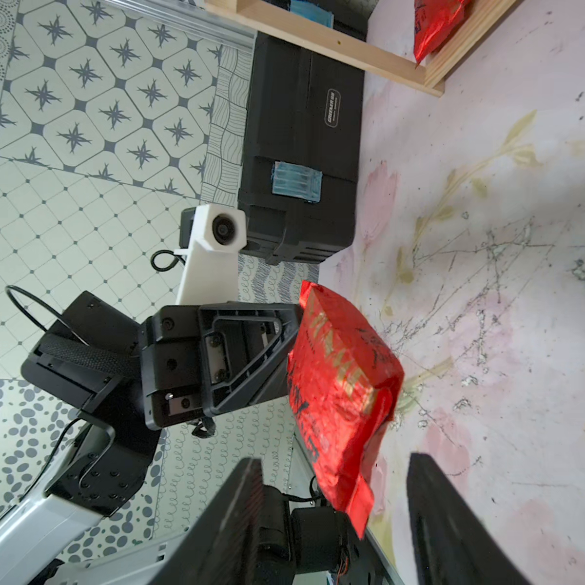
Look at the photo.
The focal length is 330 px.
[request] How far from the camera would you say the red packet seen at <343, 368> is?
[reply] 4.9 inches
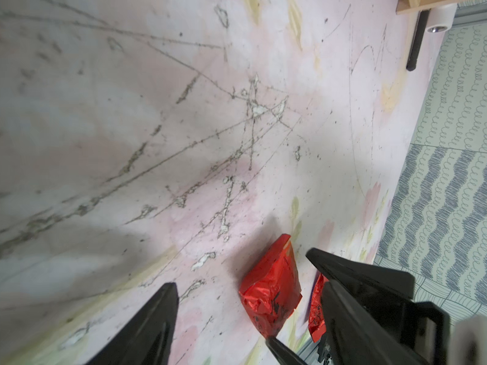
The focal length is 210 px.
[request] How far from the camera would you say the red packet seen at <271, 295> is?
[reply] 5.9 inches
